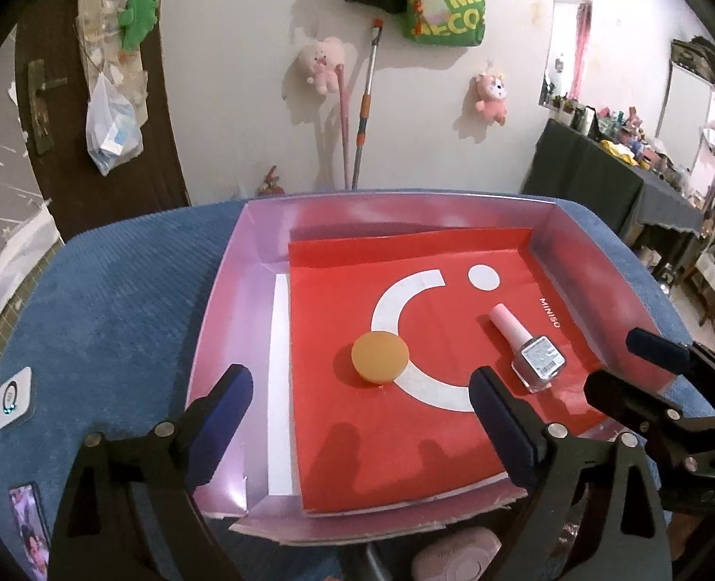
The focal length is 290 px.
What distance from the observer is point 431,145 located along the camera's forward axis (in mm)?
1201

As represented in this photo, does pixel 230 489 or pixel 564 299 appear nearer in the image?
pixel 230 489

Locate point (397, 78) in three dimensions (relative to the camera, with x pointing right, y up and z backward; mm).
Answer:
(165, 871, -958)

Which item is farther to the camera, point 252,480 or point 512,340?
point 512,340

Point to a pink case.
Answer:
(455, 565)

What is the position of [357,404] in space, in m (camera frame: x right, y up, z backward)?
(0.000, -0.074, -0.178)

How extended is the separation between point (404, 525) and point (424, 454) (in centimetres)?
5.9

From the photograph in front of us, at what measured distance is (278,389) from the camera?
18.3cm

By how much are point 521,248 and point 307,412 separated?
27.1 cm

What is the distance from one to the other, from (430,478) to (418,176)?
138.1cm

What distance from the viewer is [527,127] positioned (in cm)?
113.1

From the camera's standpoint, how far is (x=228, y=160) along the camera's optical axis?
3.750 feet

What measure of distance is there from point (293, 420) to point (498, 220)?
25.5 centimetres

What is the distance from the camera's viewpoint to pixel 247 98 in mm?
951

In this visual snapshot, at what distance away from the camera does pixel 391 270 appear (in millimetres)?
262

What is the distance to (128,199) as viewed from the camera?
721 mm

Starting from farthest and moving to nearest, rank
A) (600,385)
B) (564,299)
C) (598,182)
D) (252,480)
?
(598,182), (564,299), (252,480), (600,385)

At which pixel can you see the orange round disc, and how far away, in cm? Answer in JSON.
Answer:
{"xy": [380, 357], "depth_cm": 18.6}

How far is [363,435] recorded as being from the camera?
16.3 centimetres
